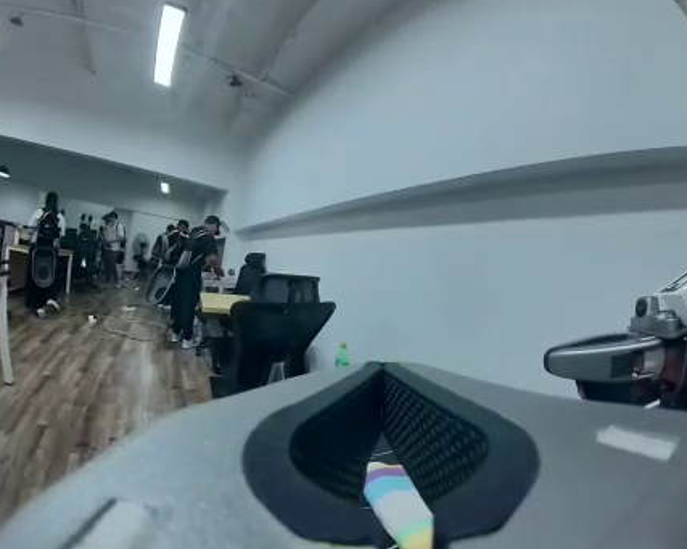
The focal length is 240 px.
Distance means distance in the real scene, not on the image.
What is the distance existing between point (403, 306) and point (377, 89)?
54.95 inches

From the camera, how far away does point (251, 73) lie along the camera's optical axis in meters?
2.22

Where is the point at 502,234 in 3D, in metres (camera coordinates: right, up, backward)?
(0.644, 0.153, -0.854)

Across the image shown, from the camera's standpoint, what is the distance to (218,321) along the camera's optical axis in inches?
59.82

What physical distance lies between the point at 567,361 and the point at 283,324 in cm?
112.9

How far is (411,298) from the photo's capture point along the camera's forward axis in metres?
1.20

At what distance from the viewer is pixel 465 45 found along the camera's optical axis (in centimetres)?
82.4

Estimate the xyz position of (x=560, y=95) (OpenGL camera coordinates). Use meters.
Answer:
(0.782, 0.640, -0.533)

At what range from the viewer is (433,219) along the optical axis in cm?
112.6

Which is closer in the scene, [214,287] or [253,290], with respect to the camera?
[253,290]

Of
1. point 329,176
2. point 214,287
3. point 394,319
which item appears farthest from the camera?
point 214,287

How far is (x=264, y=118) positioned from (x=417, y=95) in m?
2.81

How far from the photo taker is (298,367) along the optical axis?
140.4 cm

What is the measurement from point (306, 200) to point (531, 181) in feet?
5.03

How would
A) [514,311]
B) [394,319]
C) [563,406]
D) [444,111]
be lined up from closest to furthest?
[563,406], [514,311], [444,111], [394,319]

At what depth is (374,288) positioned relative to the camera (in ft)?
4.64

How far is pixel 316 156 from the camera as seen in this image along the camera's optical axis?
1.83 m

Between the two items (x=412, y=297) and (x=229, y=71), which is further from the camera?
(x=229, y=71)

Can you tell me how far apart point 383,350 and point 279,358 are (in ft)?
1.84

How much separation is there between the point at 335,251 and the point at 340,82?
1448 mm

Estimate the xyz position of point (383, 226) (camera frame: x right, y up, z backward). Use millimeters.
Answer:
(234, 283, -1393)

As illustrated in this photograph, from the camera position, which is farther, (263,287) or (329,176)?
(329,176)

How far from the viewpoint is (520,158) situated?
67.7 cm
